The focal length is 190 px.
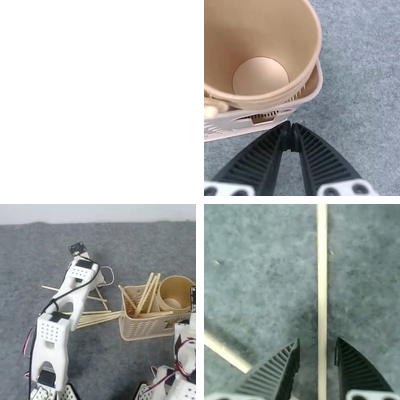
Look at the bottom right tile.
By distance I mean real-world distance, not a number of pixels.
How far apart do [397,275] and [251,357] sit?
118 millimetres

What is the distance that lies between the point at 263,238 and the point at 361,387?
0.094 m

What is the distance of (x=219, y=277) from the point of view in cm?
12.1

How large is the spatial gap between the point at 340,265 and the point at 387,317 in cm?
4.9

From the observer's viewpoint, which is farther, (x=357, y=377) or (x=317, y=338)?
(x=317, y=338)

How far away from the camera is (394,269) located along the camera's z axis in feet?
0.381

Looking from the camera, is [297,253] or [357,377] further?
[297,253]

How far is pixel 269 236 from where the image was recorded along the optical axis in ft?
0.365

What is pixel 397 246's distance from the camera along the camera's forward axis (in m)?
0.111

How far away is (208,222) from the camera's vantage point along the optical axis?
4.30 inches

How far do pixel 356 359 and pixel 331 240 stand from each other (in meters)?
0.070

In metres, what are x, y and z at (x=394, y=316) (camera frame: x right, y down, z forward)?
(0.064, 0.010, 0.126)

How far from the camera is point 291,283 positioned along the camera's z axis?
0.397 ft

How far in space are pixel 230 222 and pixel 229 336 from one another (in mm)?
77

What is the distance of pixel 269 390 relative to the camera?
0.079 m

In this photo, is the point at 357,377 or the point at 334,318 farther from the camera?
the point at 334,318

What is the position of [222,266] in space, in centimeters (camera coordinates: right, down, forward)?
(-5.0, -2.2, 11.8)

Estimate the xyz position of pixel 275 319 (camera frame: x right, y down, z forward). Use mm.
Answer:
(-19, 12, 130)

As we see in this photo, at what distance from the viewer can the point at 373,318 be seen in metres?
0.127

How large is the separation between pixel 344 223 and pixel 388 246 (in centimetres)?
3.1

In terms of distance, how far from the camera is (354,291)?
0.401ft
